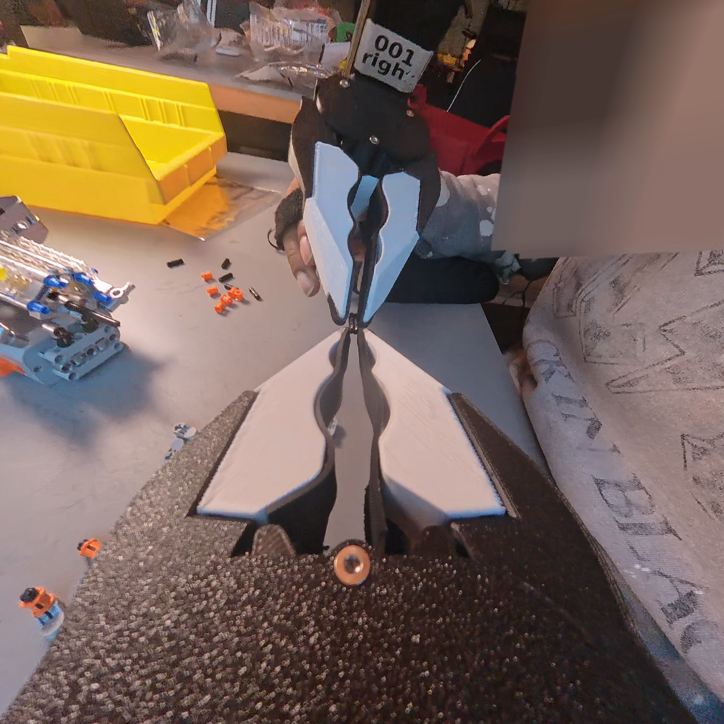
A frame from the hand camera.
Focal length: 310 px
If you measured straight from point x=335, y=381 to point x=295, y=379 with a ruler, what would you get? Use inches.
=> 0.5 in.
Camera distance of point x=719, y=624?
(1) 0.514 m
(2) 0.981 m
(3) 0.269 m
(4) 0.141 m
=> (4)
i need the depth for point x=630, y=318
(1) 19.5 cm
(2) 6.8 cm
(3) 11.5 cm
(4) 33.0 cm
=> (1)
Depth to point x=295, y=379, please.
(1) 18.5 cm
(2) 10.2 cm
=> (2)
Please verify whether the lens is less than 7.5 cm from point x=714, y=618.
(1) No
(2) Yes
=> (1)
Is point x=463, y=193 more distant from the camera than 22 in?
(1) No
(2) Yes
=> (1)
